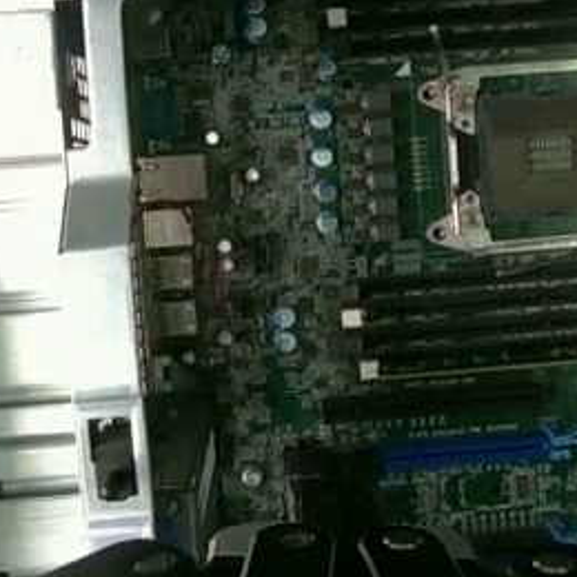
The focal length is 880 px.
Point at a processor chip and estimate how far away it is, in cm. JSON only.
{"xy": [553, 149], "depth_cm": 35.0}
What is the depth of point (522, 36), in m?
0.349
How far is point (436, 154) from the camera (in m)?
0.350
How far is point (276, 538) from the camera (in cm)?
11.1
